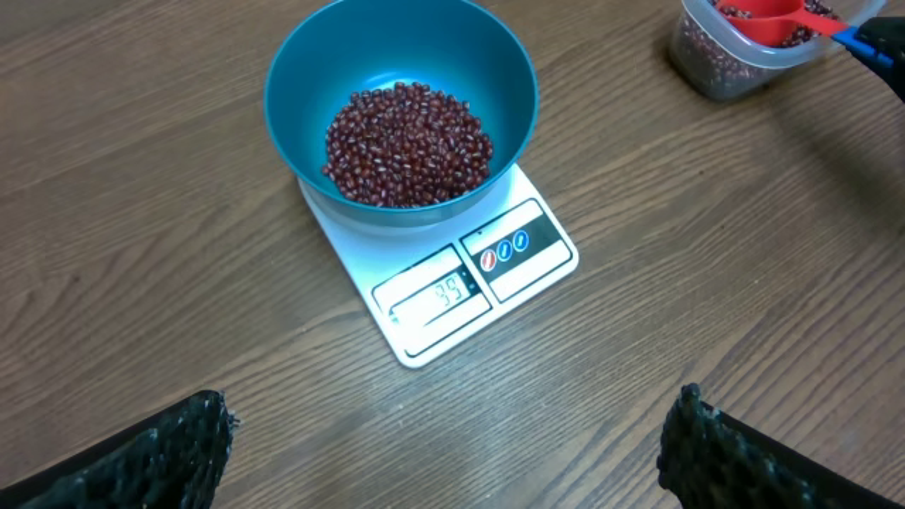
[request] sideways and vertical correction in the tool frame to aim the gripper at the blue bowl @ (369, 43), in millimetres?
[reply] 62 millimetres left, 64 millimetres up
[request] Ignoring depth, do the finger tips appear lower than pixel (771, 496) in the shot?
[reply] no
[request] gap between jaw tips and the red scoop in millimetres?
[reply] 428 millimetres
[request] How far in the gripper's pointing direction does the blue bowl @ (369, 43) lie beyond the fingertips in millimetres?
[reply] 297 millimetres
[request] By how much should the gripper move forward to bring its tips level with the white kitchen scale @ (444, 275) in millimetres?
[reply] 217 millimetres
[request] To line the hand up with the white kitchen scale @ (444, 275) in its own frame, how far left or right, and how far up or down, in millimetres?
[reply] 7 millimetres left, 85 millimetres down
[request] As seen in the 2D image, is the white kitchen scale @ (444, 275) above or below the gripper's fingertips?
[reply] above
